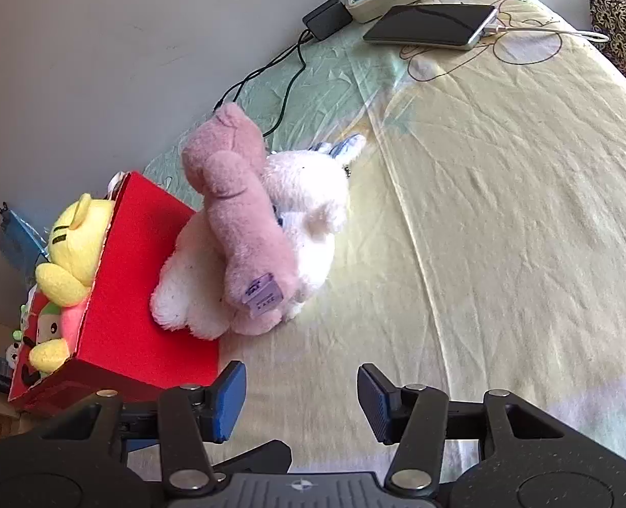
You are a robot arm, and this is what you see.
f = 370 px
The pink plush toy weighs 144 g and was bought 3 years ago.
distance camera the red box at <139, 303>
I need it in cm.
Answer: Approximately 26.7 centimeters.
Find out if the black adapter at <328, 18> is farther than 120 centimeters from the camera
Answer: No.
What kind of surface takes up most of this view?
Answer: It is a pale, slightly wrinkled cloth sheet.
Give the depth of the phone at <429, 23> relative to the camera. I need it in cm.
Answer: Maybe 33.2 centimeters.
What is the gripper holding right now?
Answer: nothing, its jaws are empty
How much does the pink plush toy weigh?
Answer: The pink plush toy weighs 144 g.
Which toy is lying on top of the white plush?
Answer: the pink plush
